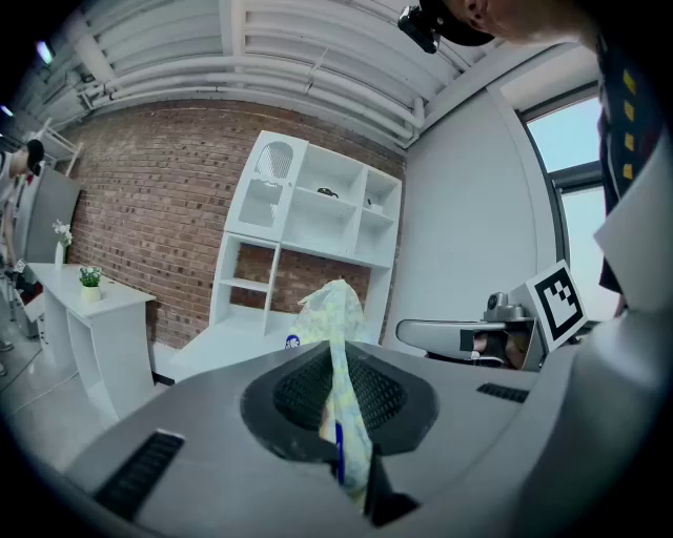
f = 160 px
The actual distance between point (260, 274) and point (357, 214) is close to 77 centimeters.
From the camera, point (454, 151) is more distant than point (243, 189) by 25 centimeters.
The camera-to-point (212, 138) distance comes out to 89 centimeters.
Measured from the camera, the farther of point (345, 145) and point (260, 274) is point (345, 145).
